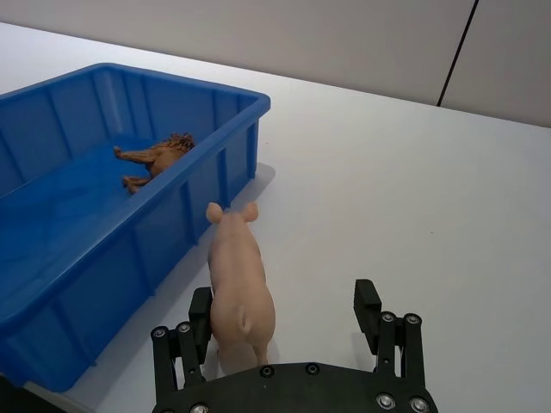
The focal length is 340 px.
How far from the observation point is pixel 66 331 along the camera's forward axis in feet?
0.480

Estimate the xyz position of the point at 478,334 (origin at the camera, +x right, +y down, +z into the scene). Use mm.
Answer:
(124, 77, 203)

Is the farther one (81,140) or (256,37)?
(256,37)

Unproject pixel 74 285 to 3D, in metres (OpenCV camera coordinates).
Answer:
(-0.083, 0.033, 0.141)

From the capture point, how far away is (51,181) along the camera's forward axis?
0.282 meters

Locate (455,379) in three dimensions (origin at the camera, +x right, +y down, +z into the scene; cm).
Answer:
(9.8, 9.3, 18.1)

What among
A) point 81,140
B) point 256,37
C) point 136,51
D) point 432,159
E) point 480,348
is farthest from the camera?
point 136,51

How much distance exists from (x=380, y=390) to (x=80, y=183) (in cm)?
27.8

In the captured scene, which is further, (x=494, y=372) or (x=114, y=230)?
(x=494, y=372)

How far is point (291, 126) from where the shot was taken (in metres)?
0.407

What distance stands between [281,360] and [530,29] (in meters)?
0.480

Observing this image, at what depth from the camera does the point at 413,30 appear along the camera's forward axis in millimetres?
450

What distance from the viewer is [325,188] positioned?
1.022ft

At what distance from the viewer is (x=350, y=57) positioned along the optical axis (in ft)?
1.633

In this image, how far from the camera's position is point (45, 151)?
0.926ft

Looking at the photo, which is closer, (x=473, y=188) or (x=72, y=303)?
(x=72, y=303)

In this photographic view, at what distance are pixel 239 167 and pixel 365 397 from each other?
20.4cm

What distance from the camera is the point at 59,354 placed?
0.148 meters

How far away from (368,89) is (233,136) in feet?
1.158

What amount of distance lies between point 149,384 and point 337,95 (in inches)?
17.03

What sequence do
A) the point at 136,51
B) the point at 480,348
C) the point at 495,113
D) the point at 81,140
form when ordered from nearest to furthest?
the point at 480,348 → the point at 81,140 → the point at 495,113 → the point at 136,51

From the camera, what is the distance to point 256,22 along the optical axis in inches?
20.39

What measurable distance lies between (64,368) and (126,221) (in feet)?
0.242
